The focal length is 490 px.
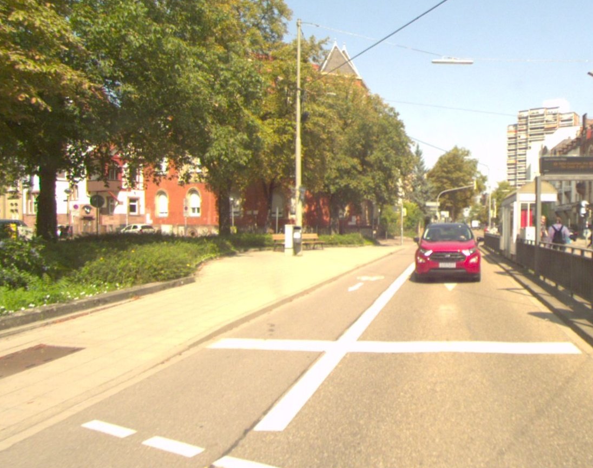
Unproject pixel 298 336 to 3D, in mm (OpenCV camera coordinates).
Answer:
(107, 1575, 7670)

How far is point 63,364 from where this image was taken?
21.6 ft

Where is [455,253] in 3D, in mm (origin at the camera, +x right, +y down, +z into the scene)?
(4506, 556, 13132)

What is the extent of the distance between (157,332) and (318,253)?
56.2 feet

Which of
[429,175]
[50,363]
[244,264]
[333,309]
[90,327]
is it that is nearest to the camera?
[50,363]

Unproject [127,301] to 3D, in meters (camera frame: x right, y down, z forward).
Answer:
(-2.91, 1.23, 9.73)

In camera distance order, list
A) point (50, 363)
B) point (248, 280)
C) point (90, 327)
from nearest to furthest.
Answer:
point (50, 363) < point (90, 327) < point (248, 280)

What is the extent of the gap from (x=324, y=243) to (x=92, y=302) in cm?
1982

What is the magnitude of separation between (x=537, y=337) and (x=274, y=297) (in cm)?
563

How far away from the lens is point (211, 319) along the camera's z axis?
8.75m

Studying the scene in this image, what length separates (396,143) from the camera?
108 feet

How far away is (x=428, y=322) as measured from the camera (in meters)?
8.92

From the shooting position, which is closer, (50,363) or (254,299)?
(50,363)

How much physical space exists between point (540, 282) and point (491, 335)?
4.86 meters

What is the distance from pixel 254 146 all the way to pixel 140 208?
4512cm

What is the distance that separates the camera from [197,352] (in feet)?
22.6

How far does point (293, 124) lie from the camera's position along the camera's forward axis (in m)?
26.2

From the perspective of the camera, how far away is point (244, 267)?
16834mm

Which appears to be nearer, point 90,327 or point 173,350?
point 173,350

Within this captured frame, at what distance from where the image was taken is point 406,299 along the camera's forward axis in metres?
12.0

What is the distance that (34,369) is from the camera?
647 cm

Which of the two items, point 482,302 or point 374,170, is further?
point 374,170

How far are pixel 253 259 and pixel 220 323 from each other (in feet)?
37.0
